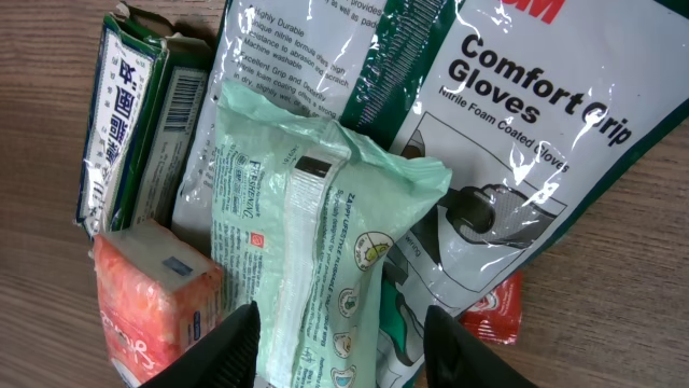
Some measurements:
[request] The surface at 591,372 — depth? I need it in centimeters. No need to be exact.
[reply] 14 cm, roughly.
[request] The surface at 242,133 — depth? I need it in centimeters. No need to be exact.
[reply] 11 cm, roughly.
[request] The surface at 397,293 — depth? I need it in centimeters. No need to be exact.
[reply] 13 cm, roughly.
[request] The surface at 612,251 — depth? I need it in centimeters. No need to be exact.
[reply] 12 cm, roughly.
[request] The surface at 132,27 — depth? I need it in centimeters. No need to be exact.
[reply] 12 cm, roughly.
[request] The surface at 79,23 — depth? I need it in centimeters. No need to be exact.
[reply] 15 cm, roughly.
